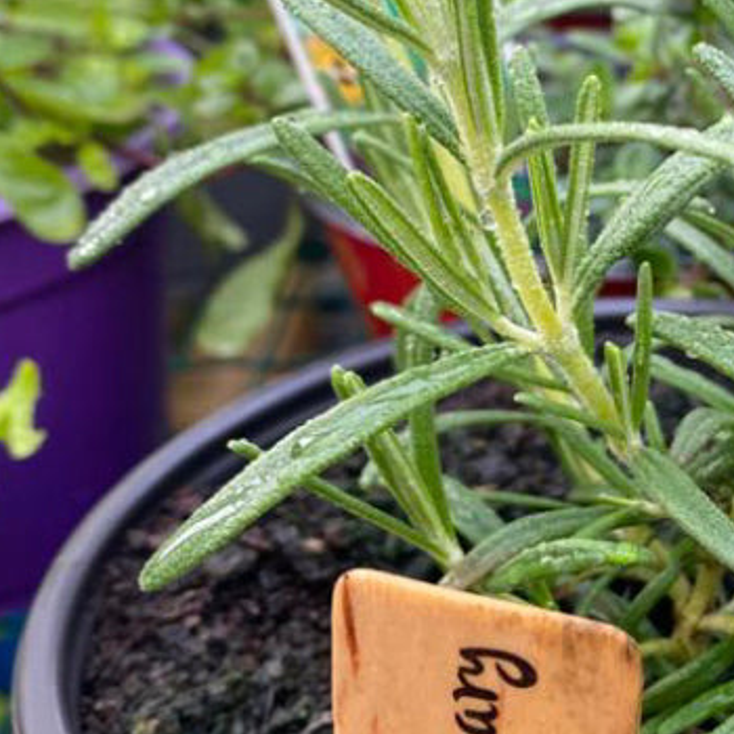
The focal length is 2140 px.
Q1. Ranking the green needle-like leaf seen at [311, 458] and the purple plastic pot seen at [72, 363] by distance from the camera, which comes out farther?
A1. The purple plastic pot

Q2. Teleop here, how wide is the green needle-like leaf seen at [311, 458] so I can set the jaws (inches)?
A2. About 0.2 inches

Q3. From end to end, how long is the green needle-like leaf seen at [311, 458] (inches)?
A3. About 1.9 inches

